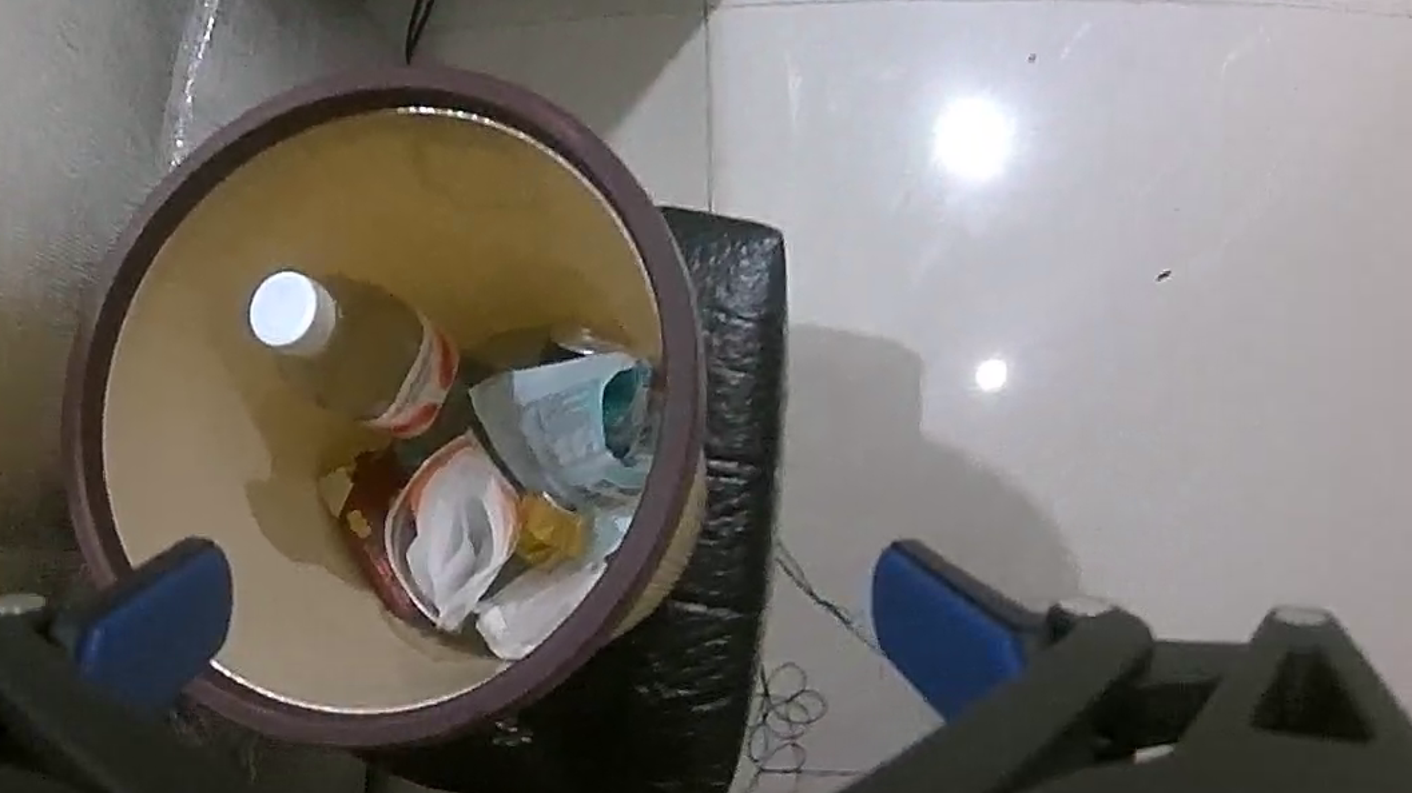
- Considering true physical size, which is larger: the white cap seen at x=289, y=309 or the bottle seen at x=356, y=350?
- The bottle
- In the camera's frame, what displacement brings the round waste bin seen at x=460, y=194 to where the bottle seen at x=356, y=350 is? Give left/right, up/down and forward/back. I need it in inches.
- 1.7 inches to the left / 2.6 inches down / 0.3 inches back
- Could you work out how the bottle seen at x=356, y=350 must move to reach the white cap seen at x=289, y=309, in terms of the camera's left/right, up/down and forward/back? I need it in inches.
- 0.9 inches to the left / 0.7 inches up / 1.1 inches back
